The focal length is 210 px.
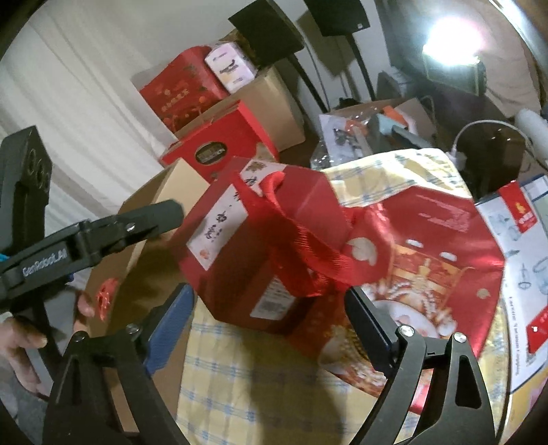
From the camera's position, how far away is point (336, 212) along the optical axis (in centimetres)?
15.2

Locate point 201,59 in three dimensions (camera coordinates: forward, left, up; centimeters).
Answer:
(45.3, 19.9, 49.5)

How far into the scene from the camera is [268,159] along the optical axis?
2.038 ft

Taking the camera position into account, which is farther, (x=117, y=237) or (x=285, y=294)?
(x=285, y=294)

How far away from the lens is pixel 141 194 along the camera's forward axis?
36.5 cm

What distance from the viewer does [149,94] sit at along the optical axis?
0.50m

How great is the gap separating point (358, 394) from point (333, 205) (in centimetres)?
15.6

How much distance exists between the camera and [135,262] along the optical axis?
19.8 cm

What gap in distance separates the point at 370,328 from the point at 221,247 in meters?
0.11

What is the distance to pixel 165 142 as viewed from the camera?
0.64 metres

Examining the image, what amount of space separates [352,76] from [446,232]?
0.92 meters

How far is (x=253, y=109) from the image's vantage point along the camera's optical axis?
55.8cm

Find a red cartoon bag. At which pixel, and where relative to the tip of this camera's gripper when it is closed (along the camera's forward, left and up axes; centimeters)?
(425, 274), offset (-0.1, -12.1, 0.0)

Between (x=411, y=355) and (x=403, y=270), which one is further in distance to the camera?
(x=403, y=270)

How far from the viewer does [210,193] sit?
0.662ft

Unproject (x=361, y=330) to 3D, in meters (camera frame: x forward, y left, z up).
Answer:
(0.083, -0.043, -0.048)

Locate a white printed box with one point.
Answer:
(524, 274)

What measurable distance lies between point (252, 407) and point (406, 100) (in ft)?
2.65

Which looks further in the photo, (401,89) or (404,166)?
(401,89)
